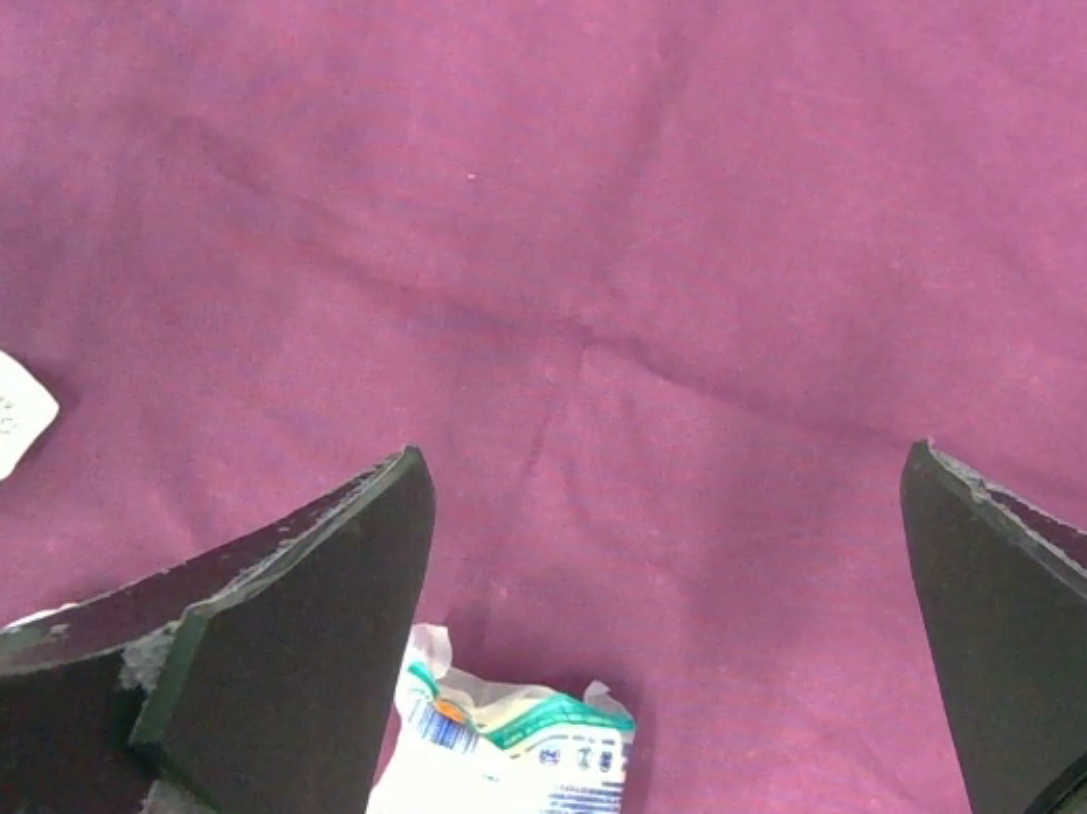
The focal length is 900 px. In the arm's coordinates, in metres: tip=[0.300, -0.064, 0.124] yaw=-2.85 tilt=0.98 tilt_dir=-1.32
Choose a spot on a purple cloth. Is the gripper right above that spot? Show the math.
Purple cloth: pixel (644, 184)
Going straight down, the gripper lands at: (647, 463)
Gap right in the picture ≈ -0.002 m
Gap up in the picture ≈ 0.082 m
Picture right, in the arm's axes = (cos(yaw), sin(yaw)) = (cos(-2.85), sin(-2.85)) = (-0.958, -0.287)
Picture up, in the arm's axes = (-sin(yaw), cos(yaw)) = (0.287, -0.958)
Move = gap right * picture right + gap up * picture up = -0.002 * (-0.958, -0.287) + 0.082 * (0.287, -0.958) = (0.025, -0.078) m
Goal = tip + move = (0.300, -0.064) + (0.025, -0.078) = (0.325, -0.142) m
Distance to move = sqrt(0.025^2 + (-0.078)^2) = 0.082 m
Lined up (within 0.02 m)? 0.082 >= 0.02, so no
